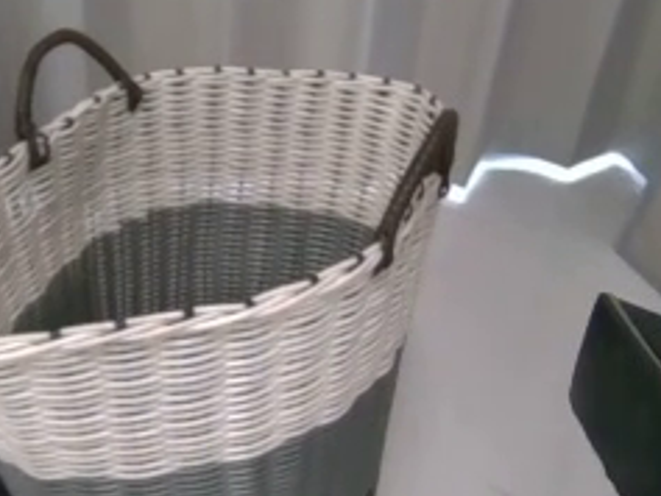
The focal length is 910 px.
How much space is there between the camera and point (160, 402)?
1.854 feet

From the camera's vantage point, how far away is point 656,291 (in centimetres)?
146.1

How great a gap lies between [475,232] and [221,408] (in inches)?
39.33

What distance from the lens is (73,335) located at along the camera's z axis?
1.705 feet

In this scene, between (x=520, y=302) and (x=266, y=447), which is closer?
(x=266, y=447)

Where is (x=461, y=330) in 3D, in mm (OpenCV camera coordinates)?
(176, 117, 1311)

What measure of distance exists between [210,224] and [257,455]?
0.367 meters

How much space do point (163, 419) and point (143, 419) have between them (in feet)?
0.042

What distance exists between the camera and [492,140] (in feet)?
5.557

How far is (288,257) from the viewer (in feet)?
3.216

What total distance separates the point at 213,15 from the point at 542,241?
0.633 meters

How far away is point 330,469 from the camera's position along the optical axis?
0.711m

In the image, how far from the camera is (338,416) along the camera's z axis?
670mm

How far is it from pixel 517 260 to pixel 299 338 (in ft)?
3.142

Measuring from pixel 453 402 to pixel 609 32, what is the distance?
2.499 ft

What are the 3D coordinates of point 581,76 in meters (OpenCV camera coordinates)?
(0.411, -0.285, 1.661)

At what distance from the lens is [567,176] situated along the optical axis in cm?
170.5

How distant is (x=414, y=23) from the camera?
1.491m

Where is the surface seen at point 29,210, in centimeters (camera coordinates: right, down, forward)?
(-24.9, -3.3, 72.3)
